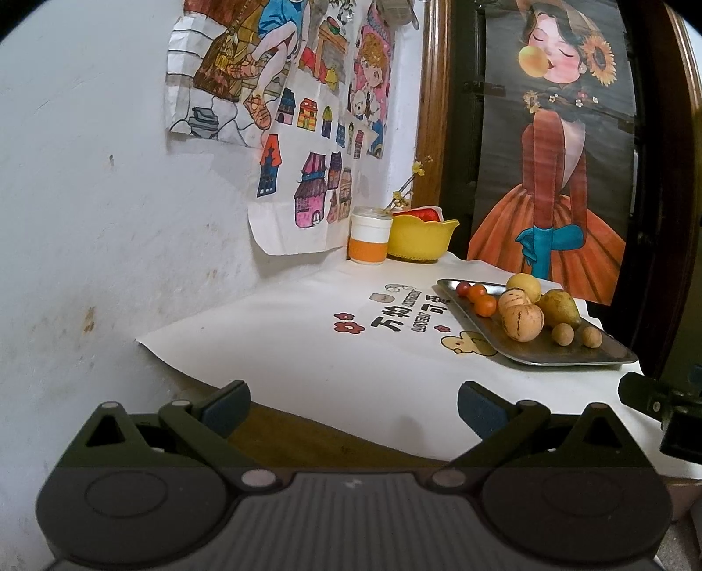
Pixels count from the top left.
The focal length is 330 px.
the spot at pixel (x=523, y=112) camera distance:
84 cm
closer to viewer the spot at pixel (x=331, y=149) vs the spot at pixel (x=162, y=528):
the spot at pixel (x=162, y=528)
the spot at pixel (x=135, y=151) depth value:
19 cm
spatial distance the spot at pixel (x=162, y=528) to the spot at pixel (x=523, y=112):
122 cm
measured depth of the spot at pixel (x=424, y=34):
69 cm
